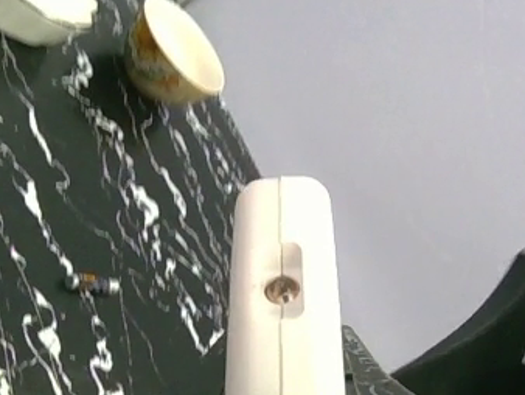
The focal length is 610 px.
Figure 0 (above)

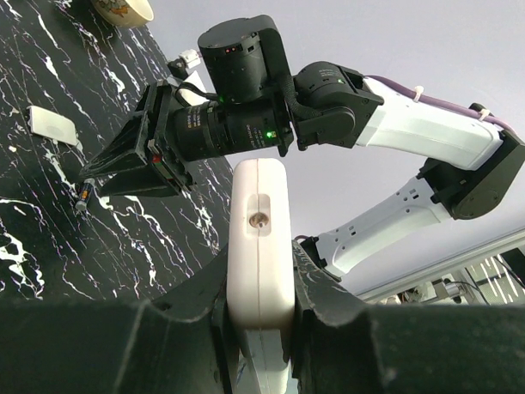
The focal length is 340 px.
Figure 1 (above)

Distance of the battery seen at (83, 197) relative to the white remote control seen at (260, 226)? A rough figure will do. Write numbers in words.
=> Thirty-three centimetres
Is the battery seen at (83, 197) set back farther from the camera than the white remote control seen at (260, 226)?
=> Yep
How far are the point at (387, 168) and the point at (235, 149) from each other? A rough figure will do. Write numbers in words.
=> Fifty-seven centimetres
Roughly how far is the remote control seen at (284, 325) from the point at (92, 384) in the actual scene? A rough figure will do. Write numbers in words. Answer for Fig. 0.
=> Thirty-five centimetres
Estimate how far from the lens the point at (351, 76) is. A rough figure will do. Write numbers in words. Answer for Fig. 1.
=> Thirty-four centimetres
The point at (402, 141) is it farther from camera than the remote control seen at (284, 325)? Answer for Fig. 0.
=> Yep
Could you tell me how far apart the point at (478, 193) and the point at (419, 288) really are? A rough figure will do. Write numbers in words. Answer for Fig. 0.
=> Fourteen centimetres
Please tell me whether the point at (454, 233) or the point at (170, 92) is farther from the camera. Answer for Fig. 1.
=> The point at (454, 233)
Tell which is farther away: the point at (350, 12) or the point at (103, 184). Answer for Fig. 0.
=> The point at (350, 12)
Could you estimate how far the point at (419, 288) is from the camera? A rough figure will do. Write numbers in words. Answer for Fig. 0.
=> Seventy-seven centimetres
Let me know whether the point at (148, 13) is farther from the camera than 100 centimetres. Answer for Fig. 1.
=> Nope
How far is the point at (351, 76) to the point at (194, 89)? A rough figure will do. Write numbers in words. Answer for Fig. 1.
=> Eighteen centimetres
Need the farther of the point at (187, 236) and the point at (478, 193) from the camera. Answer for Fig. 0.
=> The point at (478, 193)
